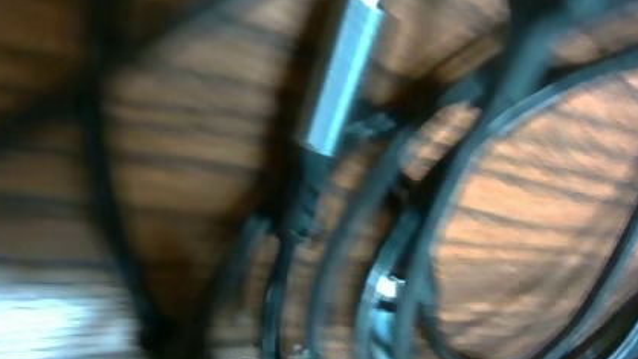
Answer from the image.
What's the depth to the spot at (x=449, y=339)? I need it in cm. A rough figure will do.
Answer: 14 centimetres
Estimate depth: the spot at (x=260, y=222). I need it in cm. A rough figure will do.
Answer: 9 centimetres
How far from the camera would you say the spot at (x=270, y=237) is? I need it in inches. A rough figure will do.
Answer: 4 inches
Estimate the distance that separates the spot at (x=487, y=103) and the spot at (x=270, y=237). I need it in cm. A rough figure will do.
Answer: 5 centimetres
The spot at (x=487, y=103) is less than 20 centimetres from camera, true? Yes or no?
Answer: yes
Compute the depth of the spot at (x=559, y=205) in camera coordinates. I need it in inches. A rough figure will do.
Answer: 5 inches
